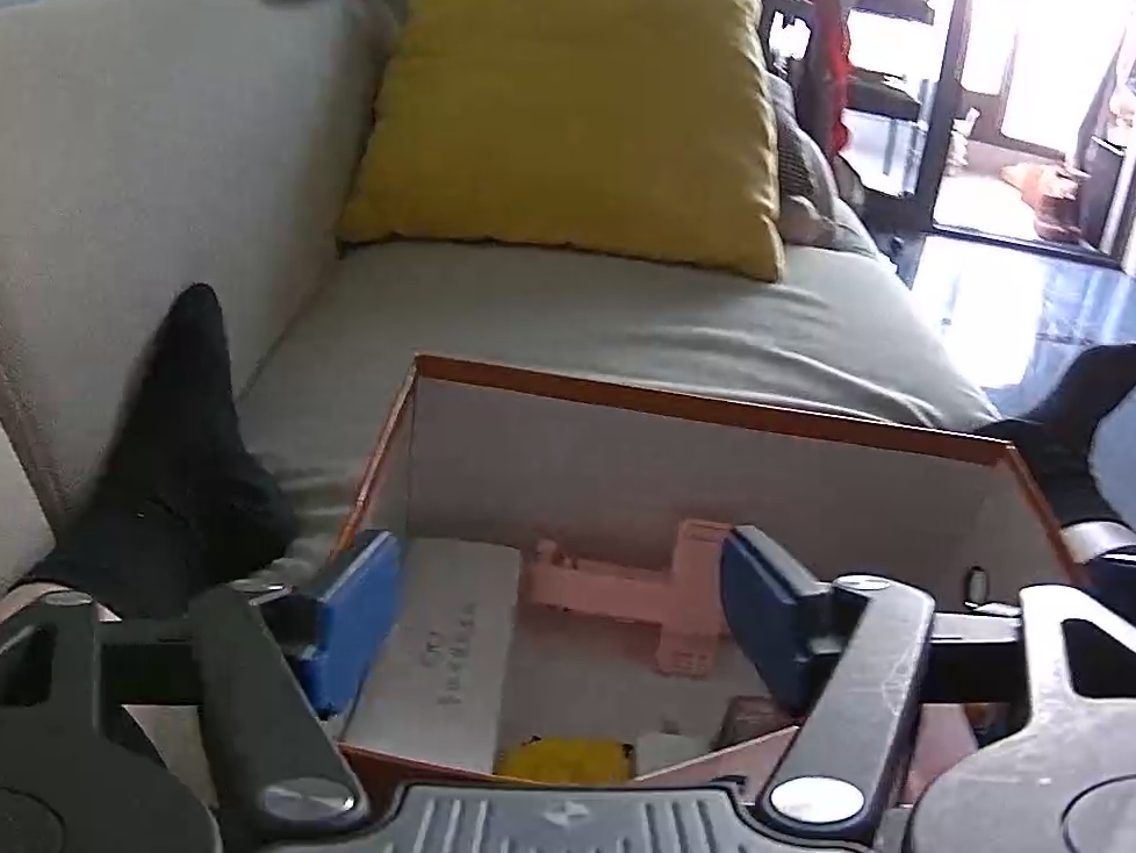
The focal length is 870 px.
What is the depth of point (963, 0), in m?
2.250
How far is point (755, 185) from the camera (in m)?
0.868
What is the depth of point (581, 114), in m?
0.893
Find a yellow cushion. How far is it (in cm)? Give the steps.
Position in the image: (549, 107)
Edge pixels: (379, 96), (772, 132)
Size in pixels = sqrt((772 - 379)^2 + (132 - 96)^2) = 395 px
Physical size ≈ 43.0 cm
Depth = focal length * physical size / size in pixels = 870 * 43.0 / 395 = 94.7 cm
